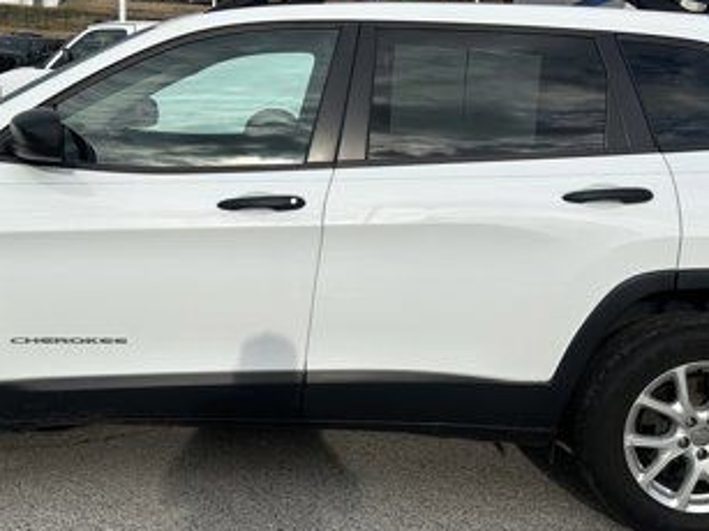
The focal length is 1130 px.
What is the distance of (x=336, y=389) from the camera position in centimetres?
370

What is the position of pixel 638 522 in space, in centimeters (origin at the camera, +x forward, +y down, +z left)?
(385, 86, -94)

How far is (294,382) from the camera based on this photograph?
3.69 meters

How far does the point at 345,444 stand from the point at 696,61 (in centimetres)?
198

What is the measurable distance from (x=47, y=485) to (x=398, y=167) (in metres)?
1.75

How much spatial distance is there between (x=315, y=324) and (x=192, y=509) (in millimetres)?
843

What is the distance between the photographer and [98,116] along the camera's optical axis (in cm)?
370

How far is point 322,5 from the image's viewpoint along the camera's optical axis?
3.87 m

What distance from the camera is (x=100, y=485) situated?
161 inches

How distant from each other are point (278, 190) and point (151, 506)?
48.7 inches

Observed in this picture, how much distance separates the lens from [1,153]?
141 inches

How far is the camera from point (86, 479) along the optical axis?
4159 mm

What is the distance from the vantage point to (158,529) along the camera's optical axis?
3770 millimetres

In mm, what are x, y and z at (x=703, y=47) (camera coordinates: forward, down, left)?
(3891, -733, -1165)

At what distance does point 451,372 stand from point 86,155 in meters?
1.39

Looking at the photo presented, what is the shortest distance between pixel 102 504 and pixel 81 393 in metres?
0.51

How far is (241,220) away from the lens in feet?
11.7

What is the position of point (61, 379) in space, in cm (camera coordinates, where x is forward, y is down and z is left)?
(366, 38, 96)
